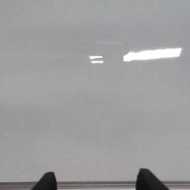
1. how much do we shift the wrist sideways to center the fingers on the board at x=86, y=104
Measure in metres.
Maybe 0.011 m left.
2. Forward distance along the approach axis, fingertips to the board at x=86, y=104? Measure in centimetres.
Close to 15.3 cm.
